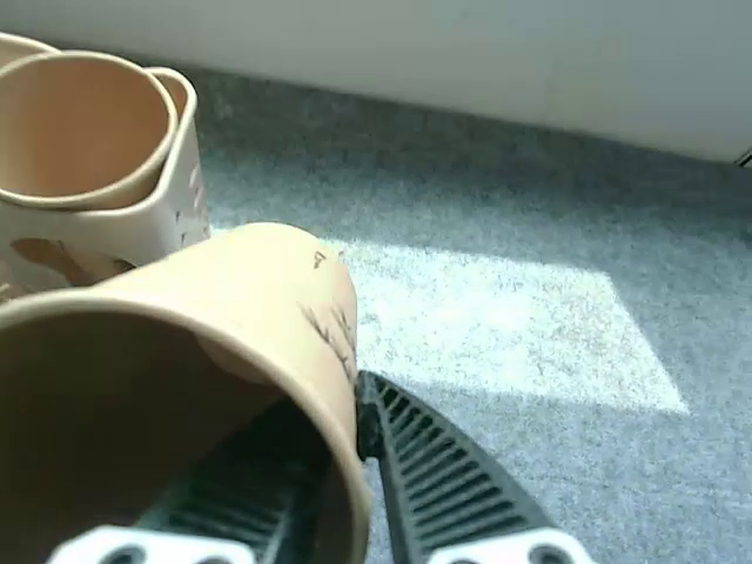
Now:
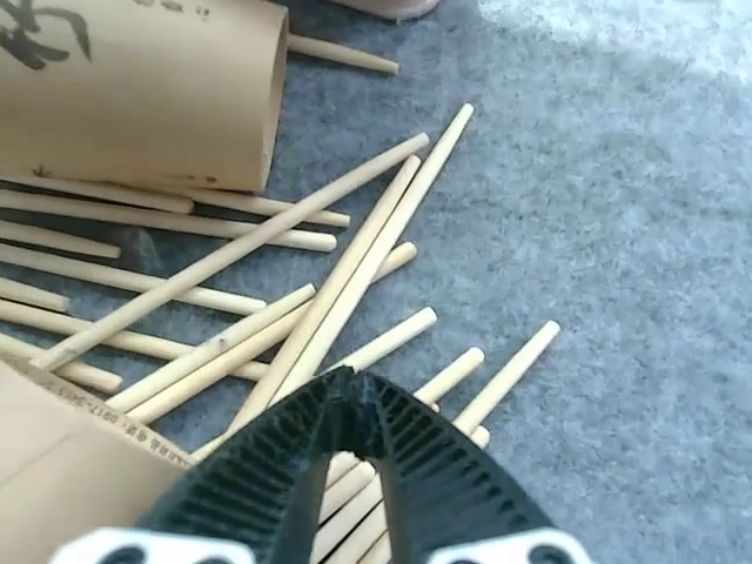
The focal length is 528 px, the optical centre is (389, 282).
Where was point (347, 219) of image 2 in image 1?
hidden
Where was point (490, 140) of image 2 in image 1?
hidden
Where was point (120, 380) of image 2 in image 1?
out of view
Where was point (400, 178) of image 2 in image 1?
hidden
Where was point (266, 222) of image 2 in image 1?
hidden
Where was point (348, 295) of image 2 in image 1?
out of view
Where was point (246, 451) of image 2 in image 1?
on the gripper
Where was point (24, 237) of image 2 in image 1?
out of view
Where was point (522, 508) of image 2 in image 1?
on the gripper
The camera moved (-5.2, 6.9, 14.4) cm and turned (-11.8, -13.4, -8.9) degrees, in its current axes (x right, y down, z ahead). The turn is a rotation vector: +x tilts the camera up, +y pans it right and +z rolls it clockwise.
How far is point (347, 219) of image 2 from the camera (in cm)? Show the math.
Same point in image 1: hidden, so can't triangulate
Estimated depth ≈ 17.1 cm
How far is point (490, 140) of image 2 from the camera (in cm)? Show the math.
Same point in image 1: hidden, so can't triangulate
Estimated depth ≈ 18.5 cm
